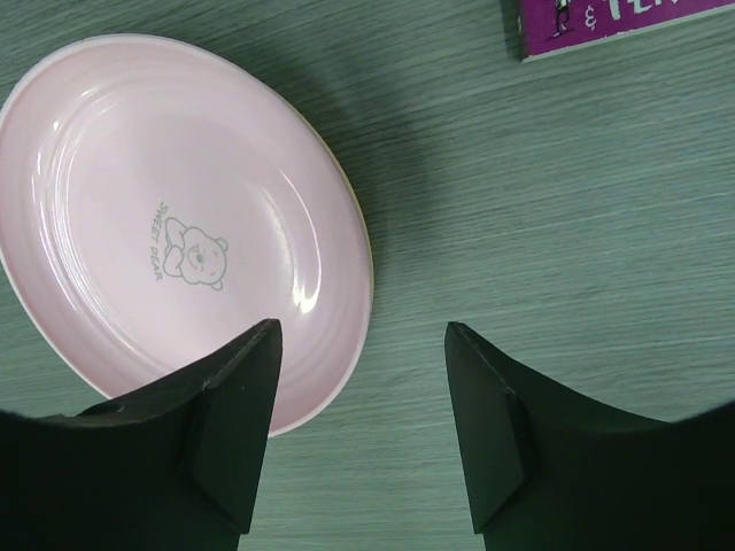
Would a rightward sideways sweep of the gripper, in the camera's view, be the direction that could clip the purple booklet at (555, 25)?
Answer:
yes
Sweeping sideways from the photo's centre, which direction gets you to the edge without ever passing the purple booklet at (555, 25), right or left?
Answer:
left
